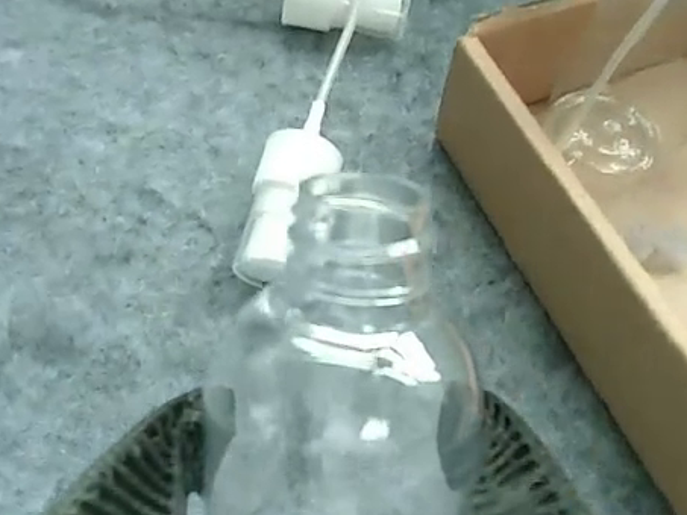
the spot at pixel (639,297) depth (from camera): 15 cm
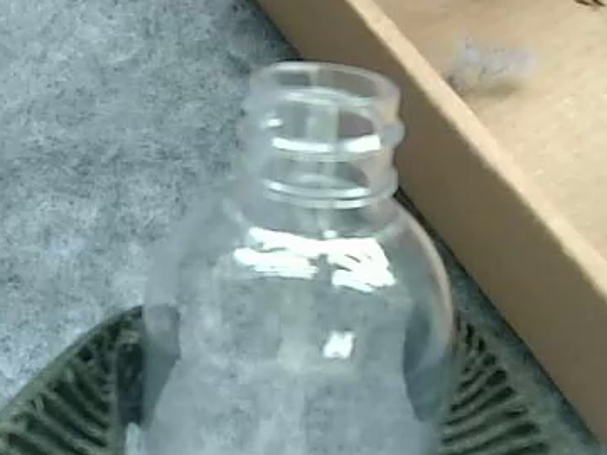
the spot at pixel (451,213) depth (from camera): 17 cm
